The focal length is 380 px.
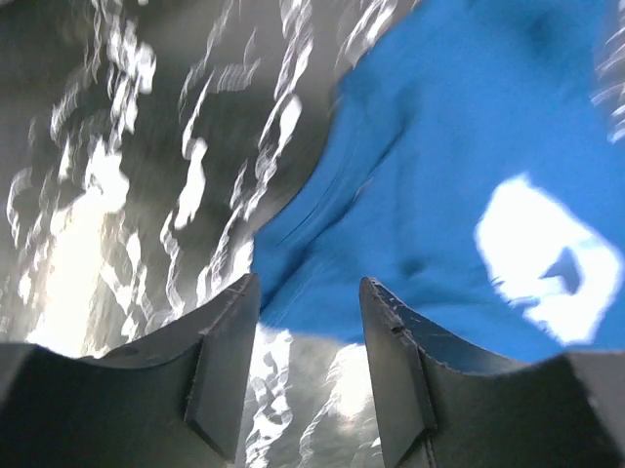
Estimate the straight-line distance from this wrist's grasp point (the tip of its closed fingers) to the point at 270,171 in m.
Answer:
0.151

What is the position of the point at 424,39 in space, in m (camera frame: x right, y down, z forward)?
(0.091, -0.163, 0.310)

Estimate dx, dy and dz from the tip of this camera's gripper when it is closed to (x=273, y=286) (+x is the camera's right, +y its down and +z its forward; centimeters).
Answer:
(-2.7, 1.6, 13.0)

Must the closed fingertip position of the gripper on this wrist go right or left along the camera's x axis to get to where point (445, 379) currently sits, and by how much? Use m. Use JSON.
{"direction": "right", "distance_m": 0.022}

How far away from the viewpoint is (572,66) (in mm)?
369

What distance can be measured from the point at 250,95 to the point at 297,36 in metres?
0.058

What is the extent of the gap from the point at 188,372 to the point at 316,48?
0.275 metres

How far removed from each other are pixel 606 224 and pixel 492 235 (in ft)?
0.529

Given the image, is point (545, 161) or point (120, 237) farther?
point (545, 161)

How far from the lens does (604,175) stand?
0.401m

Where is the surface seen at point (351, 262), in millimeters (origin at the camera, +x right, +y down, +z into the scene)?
(29, 20, 299)

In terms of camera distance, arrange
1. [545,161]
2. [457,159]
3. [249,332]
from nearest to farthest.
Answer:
[249,332] < [457,159] < [545,161]

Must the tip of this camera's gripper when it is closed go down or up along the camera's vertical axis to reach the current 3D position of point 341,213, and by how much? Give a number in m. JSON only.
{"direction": "up", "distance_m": 0.038}

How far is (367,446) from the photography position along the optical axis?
0.326m

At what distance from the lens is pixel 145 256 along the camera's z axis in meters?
0.255

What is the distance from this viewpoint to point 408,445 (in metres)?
0.080

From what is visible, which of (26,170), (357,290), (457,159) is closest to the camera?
(26,170)

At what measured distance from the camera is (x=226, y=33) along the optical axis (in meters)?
0.262

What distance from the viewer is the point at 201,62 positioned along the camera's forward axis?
0.258 metres

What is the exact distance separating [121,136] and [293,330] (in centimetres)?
17.9

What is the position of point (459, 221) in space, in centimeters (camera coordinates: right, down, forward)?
(12.8, -1.4, 33.4)

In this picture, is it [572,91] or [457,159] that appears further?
[572,91]

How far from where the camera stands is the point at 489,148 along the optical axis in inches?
13.57

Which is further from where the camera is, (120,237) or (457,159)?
(457,159)

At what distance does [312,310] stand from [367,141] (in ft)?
0.457

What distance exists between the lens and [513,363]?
7.4cm

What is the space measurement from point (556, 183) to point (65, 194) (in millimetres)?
424
